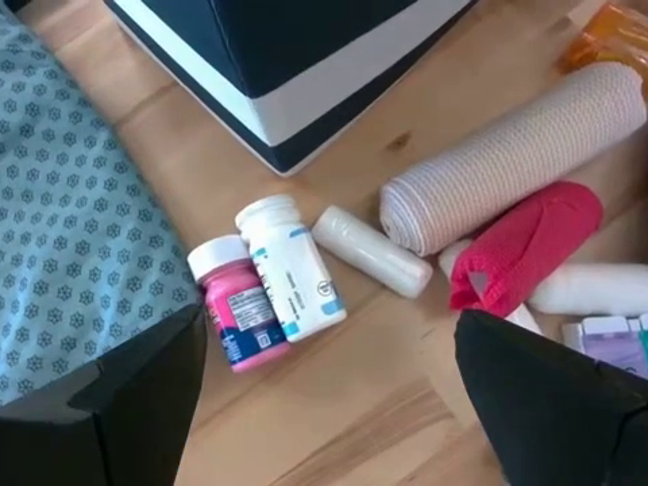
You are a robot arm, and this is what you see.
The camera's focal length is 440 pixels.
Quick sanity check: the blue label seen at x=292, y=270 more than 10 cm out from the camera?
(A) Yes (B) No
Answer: A
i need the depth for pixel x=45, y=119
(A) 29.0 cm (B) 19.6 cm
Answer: A
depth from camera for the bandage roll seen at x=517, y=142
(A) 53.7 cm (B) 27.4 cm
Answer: B
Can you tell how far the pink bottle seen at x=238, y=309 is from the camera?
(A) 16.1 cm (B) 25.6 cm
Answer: B
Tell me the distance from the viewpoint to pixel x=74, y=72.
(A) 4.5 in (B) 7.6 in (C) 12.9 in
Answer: C
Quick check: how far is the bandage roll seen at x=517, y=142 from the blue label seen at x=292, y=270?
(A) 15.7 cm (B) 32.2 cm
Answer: A
